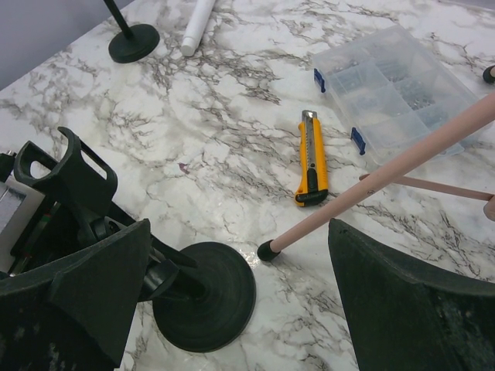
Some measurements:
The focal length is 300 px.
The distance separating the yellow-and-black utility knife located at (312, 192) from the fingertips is 21.5 cm.
